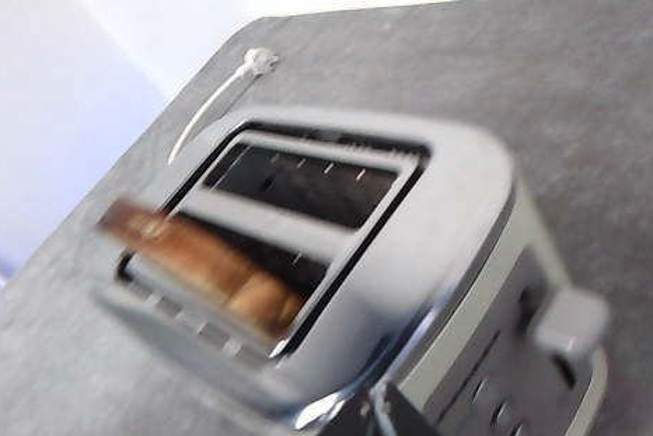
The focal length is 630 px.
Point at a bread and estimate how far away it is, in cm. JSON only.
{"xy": [180, 246], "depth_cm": 25.9}
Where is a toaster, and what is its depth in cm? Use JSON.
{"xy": [398, 220], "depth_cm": 25.3}
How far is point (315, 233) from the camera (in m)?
0.28
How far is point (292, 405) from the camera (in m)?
0.23
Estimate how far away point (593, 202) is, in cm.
44.4
